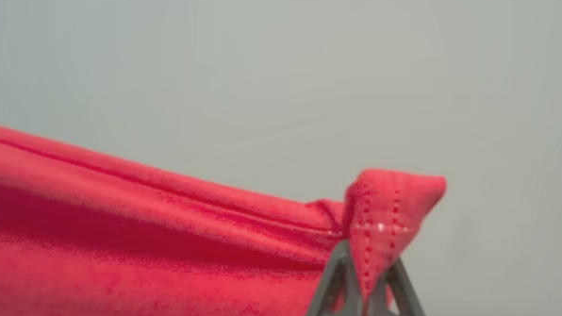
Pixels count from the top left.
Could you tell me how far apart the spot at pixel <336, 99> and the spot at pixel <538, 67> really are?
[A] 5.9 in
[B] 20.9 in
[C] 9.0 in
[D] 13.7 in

[C]

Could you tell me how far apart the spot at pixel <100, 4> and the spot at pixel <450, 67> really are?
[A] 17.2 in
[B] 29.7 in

[A]

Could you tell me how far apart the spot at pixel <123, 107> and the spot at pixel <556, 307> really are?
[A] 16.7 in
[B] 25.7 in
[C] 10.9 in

[B]

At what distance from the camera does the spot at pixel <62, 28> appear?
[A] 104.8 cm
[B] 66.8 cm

[B]

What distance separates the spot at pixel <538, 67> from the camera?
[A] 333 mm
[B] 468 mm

[B]

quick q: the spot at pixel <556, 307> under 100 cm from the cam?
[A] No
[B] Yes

[B]

